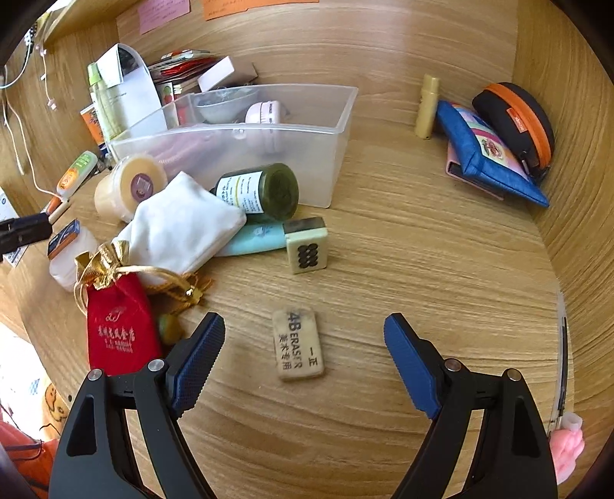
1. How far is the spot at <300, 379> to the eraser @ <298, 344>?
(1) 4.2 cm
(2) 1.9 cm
2
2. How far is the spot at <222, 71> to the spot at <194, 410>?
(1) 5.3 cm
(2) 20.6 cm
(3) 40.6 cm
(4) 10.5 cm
3
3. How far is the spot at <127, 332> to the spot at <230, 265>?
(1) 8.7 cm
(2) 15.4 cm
1
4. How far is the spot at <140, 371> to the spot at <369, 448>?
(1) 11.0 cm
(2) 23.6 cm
1
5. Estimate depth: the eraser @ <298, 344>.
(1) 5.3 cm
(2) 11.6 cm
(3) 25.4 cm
2
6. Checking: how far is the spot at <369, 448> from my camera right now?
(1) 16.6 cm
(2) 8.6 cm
2
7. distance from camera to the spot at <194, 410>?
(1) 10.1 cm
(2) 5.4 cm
1
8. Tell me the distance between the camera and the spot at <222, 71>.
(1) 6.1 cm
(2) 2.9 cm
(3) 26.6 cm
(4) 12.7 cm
3
